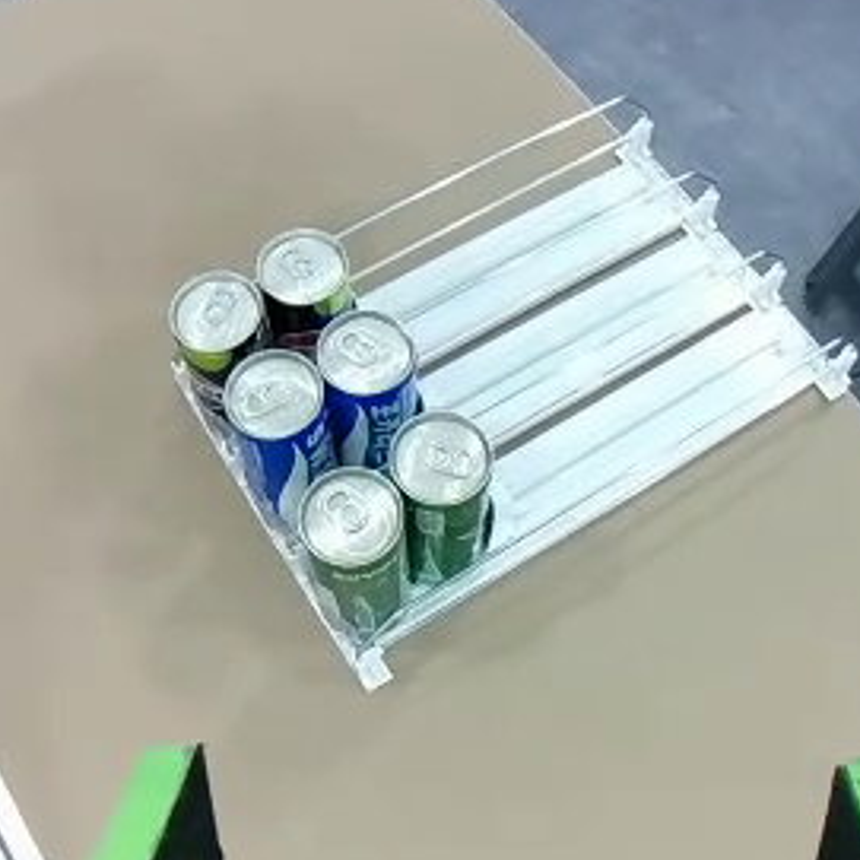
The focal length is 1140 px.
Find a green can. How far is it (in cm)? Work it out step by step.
Pixel: (442, 458)
Opposite edges: (404, 504), (491, 488)
Apparent size = sqrt((491 - 404)**2 + (504 - 488)**2) = 88 px
Real size ~ 4.4 cm
Distance from the camera = focal length * real size / apparent size = 1140 * 4.4 / 88 = 57.0 cm
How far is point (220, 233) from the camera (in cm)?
78.1
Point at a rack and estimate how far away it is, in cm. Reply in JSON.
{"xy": [610, 341], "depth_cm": 75.4}
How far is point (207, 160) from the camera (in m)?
0.808
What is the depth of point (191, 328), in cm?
60.8
